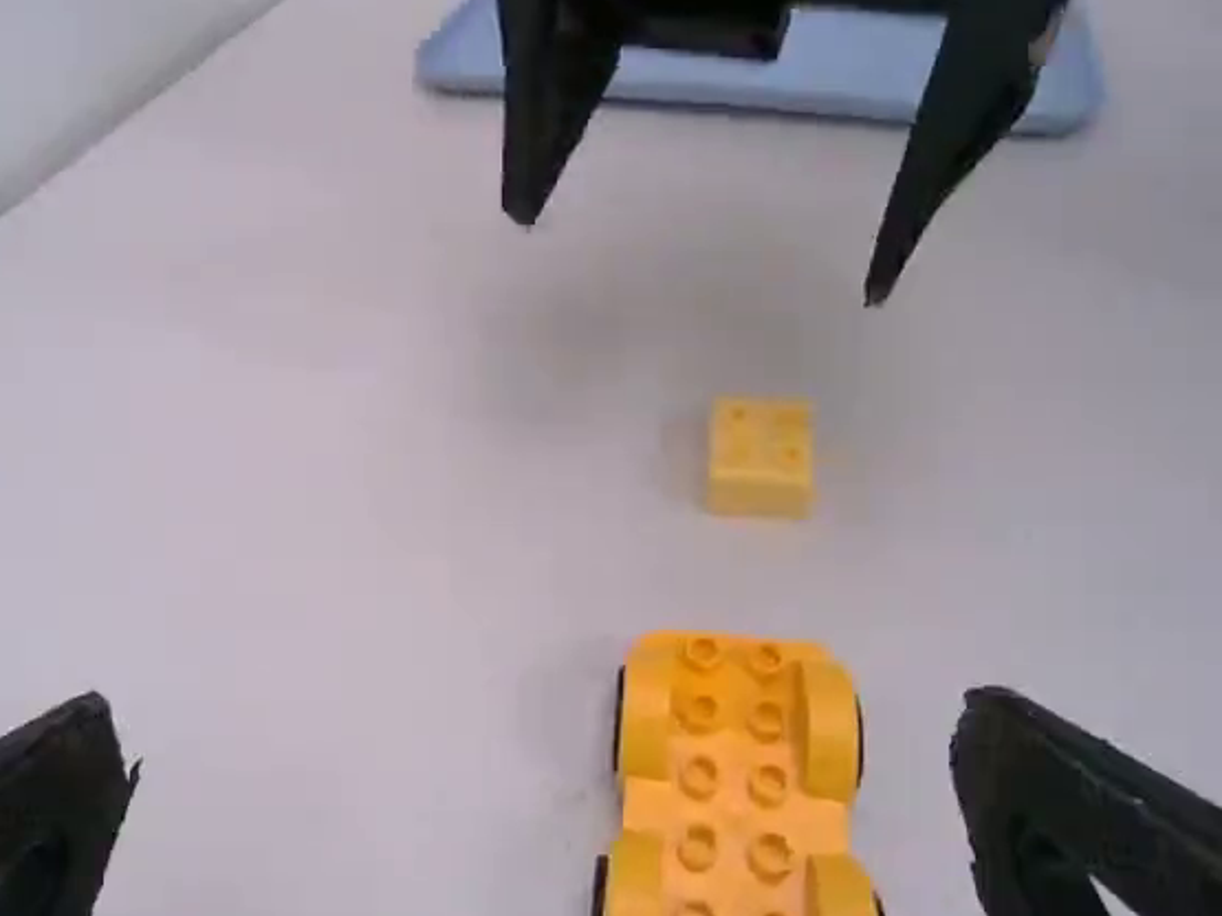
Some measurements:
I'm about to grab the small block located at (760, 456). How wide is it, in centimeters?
approx. 3.3cm

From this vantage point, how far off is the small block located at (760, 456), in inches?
approx. 10.8in

